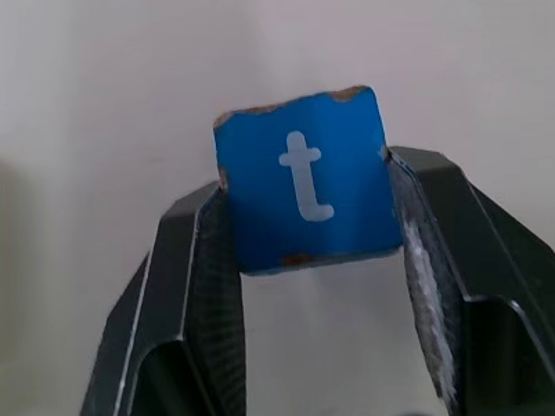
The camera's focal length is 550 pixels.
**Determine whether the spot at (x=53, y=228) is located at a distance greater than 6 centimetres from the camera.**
yes

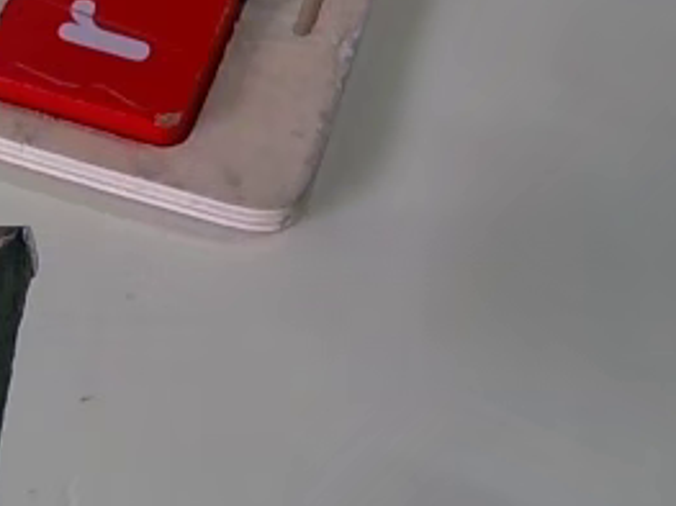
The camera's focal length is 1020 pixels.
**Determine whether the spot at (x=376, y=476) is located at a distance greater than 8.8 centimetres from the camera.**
yes

